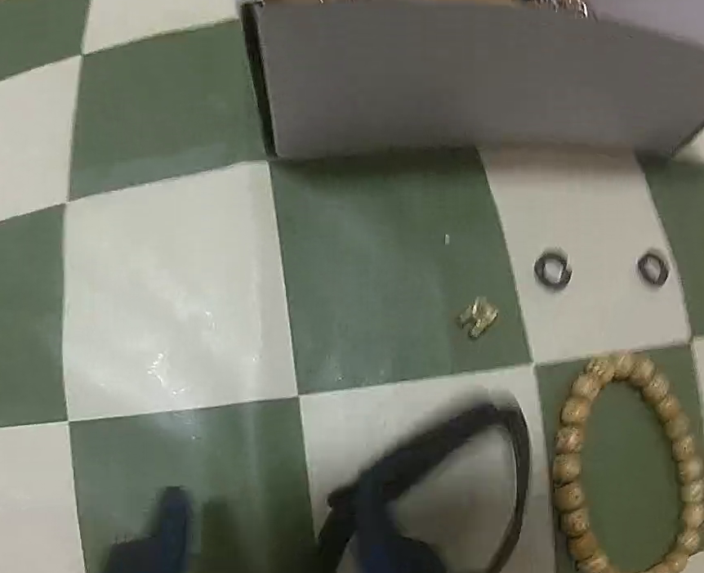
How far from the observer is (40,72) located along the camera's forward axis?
184 millimetres

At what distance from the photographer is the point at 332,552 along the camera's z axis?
0.133 m

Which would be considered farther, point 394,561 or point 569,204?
point 569,204

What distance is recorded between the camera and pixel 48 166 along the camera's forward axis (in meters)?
0.168

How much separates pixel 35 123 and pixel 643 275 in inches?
9.92

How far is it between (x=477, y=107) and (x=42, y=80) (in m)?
0.183

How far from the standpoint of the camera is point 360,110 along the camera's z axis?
153mm

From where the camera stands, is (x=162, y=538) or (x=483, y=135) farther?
(x=483, y=135)

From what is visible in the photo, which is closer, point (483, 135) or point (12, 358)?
point (12, 358)

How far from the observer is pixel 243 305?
15.5cm

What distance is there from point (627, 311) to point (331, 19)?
139 mm

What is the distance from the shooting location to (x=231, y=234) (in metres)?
0.162

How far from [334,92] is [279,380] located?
0.290 ft

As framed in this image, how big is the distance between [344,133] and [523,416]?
109mm

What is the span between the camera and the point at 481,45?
128mm

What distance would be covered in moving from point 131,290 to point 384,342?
84mm

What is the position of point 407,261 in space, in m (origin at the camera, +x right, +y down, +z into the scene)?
(0.018, -0.008, 0.164)

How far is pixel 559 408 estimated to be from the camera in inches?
6.02

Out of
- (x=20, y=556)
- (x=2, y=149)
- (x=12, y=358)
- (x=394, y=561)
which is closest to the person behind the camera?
(x=394, y=561)

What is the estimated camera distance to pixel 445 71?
0.139 meters

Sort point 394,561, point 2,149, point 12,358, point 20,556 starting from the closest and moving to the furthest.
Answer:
point 394,561 < point 20,556 < point 12,358 < point 2,149

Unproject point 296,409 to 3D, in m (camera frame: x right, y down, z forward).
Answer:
(-0.016, 0.037, 0.146)

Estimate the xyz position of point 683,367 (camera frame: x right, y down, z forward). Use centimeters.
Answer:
(13.0, 2.4, 16.2)
